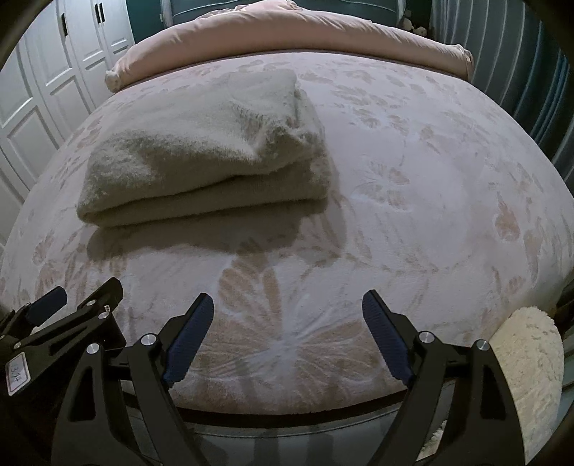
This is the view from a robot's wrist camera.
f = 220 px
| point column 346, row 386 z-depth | 11 centimetres |
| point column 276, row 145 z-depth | 14 centimetres |
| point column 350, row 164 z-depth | 20 centimetres |
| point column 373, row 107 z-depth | 30 centimetres |
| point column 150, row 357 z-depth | 6 centimetres |
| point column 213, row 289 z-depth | 14 centimetres |
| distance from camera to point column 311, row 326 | 13 centimetres |
